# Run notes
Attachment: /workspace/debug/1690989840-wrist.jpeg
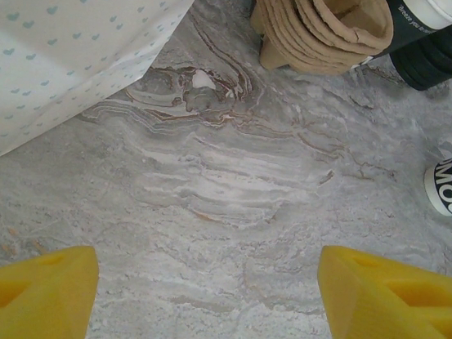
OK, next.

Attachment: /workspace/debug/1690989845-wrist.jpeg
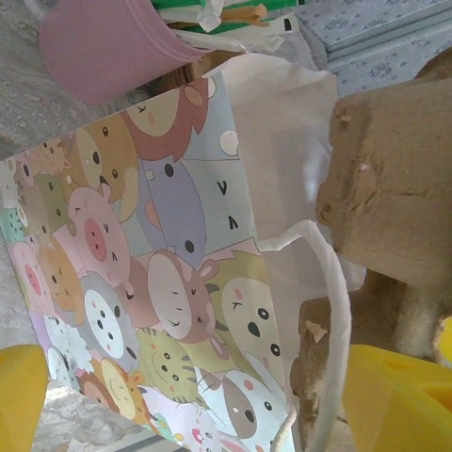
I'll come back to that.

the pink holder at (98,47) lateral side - left
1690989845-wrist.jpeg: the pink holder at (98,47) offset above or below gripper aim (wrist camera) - up: 7.5 cm
